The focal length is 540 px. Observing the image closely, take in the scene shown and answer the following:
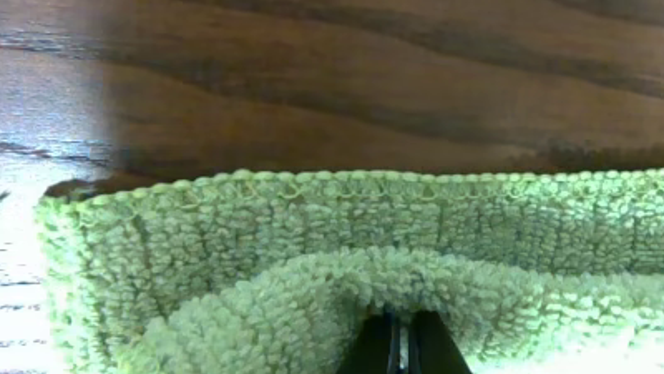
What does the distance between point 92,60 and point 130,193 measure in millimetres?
20

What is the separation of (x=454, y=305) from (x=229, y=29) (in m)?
0.06

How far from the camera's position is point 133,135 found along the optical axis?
0.271ft

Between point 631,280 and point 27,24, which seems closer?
point 27,24

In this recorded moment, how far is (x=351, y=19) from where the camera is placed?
0.263 ft

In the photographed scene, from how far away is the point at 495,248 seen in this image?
0.10 metres

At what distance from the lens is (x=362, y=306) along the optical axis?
0.09 m

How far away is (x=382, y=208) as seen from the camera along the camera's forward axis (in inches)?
3.51

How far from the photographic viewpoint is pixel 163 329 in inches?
3.58

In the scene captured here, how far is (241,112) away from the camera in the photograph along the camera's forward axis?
83mm

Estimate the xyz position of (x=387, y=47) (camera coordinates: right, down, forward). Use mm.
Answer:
(9, -22, 82)

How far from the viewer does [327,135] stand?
0.09 metres

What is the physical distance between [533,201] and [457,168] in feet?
0.05

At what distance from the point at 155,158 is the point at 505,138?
57 millimetres

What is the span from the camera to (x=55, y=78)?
0.08m

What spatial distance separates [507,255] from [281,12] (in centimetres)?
5.7

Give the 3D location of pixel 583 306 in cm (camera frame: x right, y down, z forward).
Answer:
(4.5, 2.1, 9.3)

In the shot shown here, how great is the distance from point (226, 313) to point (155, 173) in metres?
0.03

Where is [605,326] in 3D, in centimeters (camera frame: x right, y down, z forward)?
(4.9, 2.5, 9.4)
